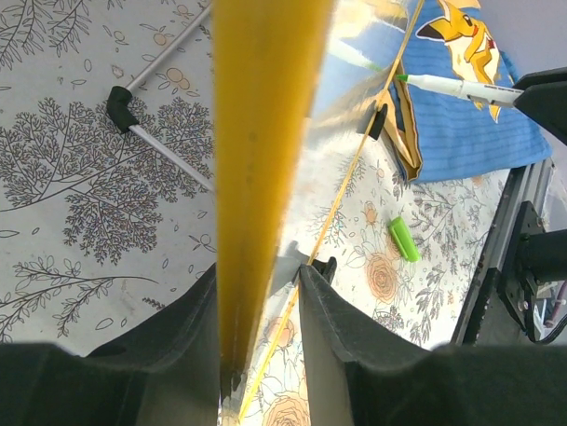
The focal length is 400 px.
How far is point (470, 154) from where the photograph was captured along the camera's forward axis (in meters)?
0.485

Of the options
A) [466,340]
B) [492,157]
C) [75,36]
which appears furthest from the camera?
[492,157]

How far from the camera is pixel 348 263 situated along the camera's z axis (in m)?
0.312

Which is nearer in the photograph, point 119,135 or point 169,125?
point 119,135

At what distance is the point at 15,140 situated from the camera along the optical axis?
180mm

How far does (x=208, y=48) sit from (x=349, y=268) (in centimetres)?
18.9

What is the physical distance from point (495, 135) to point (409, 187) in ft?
0.812

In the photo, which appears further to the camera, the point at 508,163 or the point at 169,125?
the point at 508,163

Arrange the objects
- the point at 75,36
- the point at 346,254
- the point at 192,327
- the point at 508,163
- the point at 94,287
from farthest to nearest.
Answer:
the point at 508,163 → the point at 346,254 → the point at 75,36 → the point at 94,287 → the point at 192,327

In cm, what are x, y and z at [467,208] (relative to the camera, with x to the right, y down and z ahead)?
(21.5, -0.5, 47.3)

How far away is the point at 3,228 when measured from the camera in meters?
0.169

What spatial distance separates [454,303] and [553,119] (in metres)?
0.238

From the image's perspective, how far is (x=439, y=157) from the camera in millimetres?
418

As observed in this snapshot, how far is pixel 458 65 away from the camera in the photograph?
538mm

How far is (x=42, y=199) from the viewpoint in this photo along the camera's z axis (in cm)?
18.2

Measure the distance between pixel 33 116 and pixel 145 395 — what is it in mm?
187

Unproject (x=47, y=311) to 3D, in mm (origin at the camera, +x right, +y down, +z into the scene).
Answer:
(-105, 44, 172)

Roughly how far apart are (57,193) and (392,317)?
10.31 inches

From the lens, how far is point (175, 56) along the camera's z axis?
0.251m

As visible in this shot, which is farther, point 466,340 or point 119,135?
point 466,340

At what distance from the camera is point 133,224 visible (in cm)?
20.8

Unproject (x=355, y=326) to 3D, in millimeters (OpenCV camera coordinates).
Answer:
(15, 25, 87)

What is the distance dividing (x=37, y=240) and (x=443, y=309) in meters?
0.347
